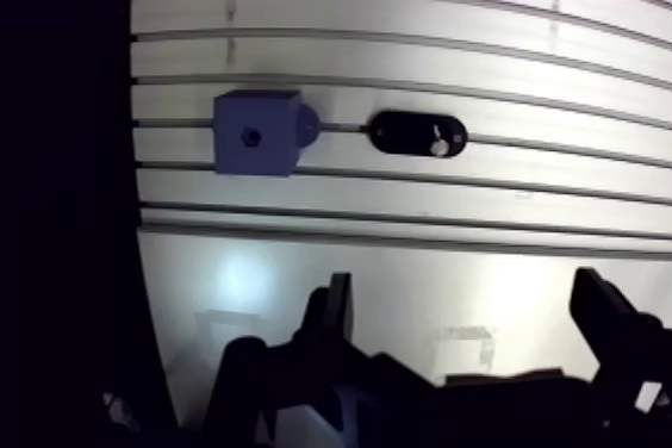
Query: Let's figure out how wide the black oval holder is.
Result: Just about 1.8 inches.
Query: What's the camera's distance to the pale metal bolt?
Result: It's roughly 17.1 inches from the lens.
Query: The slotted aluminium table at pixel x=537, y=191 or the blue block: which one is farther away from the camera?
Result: Farther: the slotted aluminium table
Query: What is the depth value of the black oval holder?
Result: The camera is 18.5 inches from the black oval holder.
